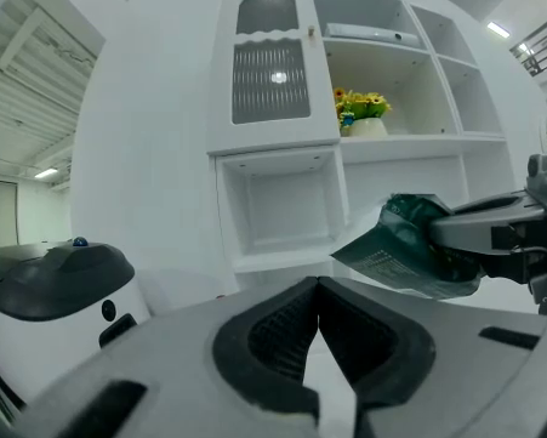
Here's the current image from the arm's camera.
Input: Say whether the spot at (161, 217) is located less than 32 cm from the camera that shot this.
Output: No
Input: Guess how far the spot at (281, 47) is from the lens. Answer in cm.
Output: Around 35.2 cm
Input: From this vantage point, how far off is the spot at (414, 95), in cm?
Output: Around 45.3 cm
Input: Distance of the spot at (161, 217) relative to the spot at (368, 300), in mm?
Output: Around 774 mm
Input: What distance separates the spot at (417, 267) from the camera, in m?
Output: Around 0.131 m
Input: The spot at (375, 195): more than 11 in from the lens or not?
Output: Yes
